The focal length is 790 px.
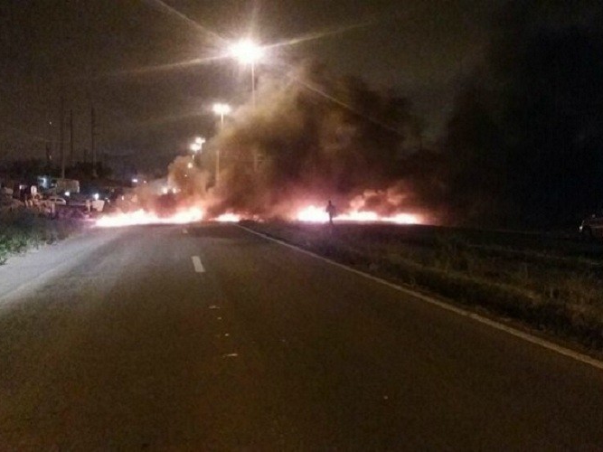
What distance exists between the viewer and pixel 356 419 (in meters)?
6.41

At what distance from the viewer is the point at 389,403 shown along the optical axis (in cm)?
685

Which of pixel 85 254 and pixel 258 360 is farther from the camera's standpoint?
pixel 85 254

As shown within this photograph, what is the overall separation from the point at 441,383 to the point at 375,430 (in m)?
1.64

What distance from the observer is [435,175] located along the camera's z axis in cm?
5376

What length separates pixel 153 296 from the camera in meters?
13.9

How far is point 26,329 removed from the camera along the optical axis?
1078 cm

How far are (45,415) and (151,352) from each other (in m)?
2.62

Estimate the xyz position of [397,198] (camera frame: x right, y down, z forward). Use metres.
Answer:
(6.72, -1.93, 55.11)

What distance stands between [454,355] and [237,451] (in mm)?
3829

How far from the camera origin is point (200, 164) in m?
70.5

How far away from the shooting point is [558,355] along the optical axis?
8.78 meters

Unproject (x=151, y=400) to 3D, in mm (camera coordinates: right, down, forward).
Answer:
(-1343, 1566, 7052)

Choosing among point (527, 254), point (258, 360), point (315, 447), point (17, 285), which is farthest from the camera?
point (527, 254)

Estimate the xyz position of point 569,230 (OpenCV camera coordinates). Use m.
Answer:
(12.80, 0.19, 37.54)

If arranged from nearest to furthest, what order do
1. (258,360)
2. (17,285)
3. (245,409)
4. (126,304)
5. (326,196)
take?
(245,409), (258,360), (126,304), (17,285), (326,196)

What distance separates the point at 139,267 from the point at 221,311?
7697 mm

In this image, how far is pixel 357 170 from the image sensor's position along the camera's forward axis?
179 ft

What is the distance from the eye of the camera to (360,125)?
54413 millimetres

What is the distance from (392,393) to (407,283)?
8.76 metres

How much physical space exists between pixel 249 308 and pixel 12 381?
496cm

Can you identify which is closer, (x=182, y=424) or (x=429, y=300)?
(x=182, y=424)

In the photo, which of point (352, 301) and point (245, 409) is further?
point (352, 301)
